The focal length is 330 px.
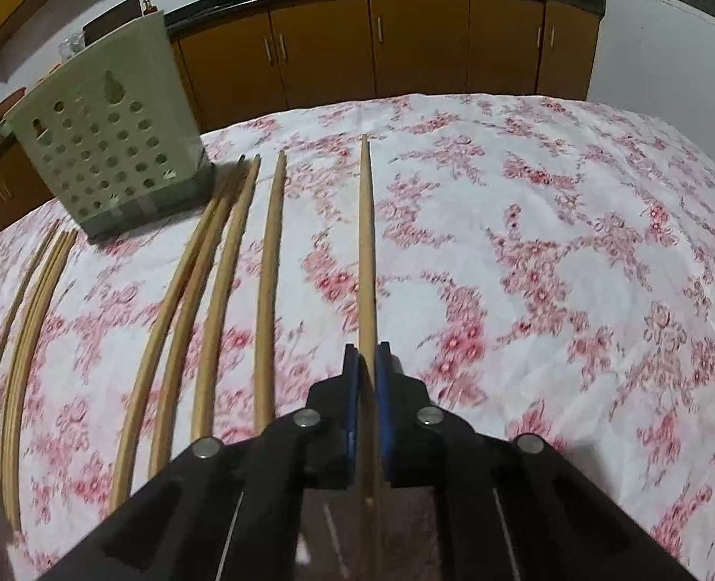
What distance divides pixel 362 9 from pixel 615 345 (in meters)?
1.354

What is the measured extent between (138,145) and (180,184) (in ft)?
0.150

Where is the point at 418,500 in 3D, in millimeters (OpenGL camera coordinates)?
(22, -78, -100)

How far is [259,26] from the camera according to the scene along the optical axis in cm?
89.8

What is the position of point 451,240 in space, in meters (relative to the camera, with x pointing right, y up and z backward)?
(0.052, 0.027, -0.174)

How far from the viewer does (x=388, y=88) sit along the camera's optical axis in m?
1.201

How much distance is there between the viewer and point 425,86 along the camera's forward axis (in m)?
1.203

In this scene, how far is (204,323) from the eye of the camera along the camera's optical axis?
6.15 inches

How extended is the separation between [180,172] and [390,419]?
21.3cm

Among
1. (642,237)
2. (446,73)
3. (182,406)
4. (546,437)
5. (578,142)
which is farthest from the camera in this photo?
(446,73)

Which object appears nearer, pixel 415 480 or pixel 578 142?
pixel 415 480

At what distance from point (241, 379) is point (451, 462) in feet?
0.343

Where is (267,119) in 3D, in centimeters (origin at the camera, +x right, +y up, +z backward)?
(-9.4, 17.5, -29.3)

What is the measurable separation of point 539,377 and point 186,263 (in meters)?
0.196

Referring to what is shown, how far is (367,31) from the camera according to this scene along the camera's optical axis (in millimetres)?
981

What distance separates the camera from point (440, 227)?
180 mm

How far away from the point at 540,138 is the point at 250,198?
0.845 ft

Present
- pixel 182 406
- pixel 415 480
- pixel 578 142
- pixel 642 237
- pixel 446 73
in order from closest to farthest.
pixel 415 480
pixel 182 406
pixel 642 237
pixel 578 142
pixel 446 73

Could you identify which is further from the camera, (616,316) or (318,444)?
(616,316)

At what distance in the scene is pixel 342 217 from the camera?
0.192 metres

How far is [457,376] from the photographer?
128 millimetres

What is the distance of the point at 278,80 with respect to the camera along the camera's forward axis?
1.107 metres

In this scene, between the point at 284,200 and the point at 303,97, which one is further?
the point at 303,97
